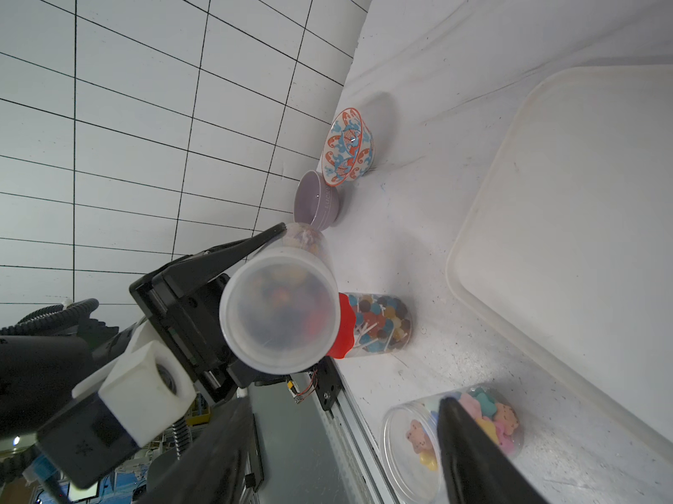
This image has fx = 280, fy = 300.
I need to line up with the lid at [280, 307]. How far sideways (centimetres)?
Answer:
3.0 cm to the left, more or less.
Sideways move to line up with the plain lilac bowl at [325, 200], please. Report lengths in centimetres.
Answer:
Close to 3.6 cm to the left.
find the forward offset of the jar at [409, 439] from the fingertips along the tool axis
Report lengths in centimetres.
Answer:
8.6 cm more.
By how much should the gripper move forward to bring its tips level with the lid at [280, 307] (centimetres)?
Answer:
That'd be 4.3 cm.
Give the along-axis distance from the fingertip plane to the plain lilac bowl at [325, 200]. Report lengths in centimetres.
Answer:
Around 42.7 cm to go.
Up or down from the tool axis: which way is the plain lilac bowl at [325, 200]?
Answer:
Go down.
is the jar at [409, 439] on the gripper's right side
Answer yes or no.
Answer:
yes
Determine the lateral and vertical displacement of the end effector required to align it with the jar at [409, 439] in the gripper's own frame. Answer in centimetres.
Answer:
It's 5.5 cm to the right and 15.2 cm down.
